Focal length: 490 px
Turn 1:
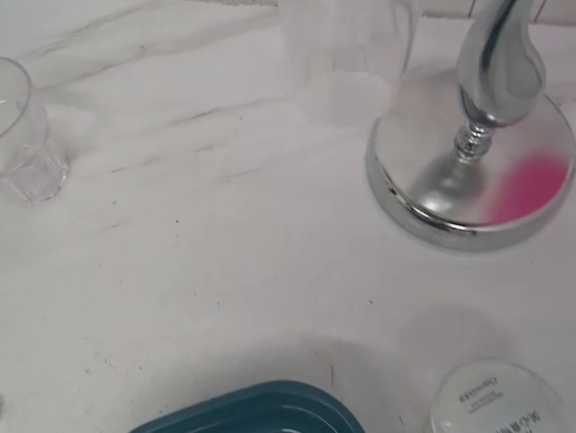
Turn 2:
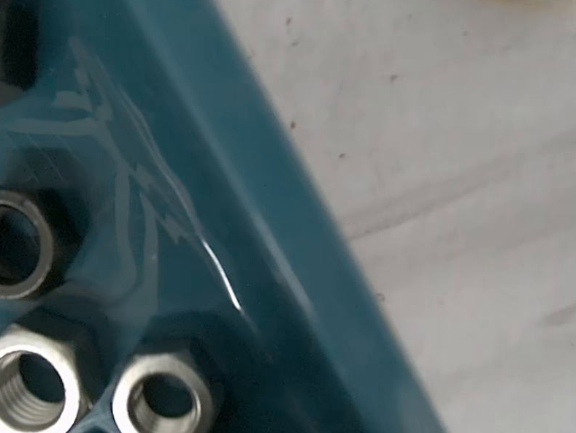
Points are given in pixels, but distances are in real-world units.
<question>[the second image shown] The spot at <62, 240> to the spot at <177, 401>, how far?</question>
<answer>Looks like 1.6 inches.</answer>
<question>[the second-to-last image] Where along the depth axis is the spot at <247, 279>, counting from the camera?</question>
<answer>Roughly 14.9 inches from the viewpoint.</answer>
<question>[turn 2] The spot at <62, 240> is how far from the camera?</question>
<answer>Approximately 3.6 inches.</answer>
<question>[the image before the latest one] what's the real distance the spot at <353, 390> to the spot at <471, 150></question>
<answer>Around 7.4 inches.</answer>
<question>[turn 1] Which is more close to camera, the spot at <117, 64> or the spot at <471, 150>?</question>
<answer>The spot at <471, 150> is nearer the lens.</answer>
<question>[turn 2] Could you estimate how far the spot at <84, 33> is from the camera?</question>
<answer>I'd say 3.8 inches.</answer>
